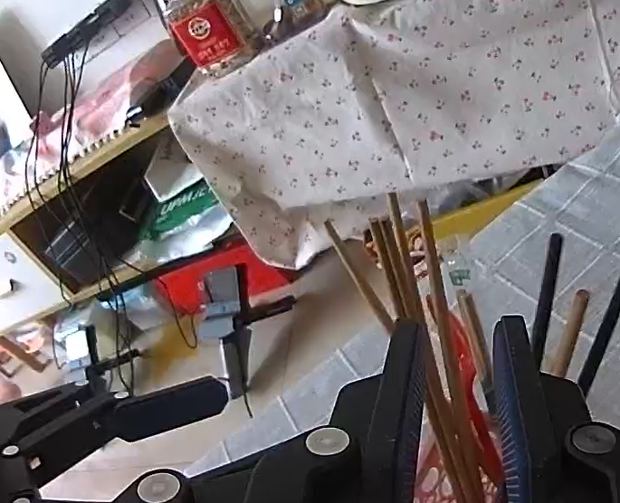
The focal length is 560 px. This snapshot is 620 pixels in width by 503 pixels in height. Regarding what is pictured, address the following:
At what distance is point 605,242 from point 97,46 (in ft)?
3.222

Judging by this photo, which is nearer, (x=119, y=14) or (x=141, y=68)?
(x=141, y=68)

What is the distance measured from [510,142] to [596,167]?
0.222 metres

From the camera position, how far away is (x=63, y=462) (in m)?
0.204

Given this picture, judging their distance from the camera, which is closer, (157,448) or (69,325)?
(157,448)

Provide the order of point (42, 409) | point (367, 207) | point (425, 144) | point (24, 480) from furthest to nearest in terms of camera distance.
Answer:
point (367, 207) → point (425, 144) → point (42, 409) → point (24, 480)

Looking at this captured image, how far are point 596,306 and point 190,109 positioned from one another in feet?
1.945

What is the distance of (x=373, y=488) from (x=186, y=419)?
0.588ft

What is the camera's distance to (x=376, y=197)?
783 millimetres

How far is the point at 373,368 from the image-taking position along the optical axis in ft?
1.508

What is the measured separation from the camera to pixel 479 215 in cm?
72.9

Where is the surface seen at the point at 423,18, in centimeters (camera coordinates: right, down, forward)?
(12.7, -27.9, 61.7)

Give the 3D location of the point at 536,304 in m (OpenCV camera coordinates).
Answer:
(0.174, 0.044, 0.408)

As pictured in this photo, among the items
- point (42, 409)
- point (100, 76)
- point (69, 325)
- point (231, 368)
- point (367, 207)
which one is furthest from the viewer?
point (69, 325)

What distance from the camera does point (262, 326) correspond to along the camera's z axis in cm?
102.3

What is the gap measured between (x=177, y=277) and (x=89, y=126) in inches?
12.78

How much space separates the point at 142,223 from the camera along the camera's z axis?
40.05 inches

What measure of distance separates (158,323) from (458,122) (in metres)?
0.787

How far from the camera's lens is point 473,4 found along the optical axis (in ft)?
1.938

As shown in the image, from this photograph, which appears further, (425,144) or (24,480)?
(425,144)

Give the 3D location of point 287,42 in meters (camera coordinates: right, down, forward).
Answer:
(-0.038, -0.264, 0.681)

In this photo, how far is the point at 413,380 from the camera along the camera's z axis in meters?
0.104

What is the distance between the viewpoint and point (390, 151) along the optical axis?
728 millimetres
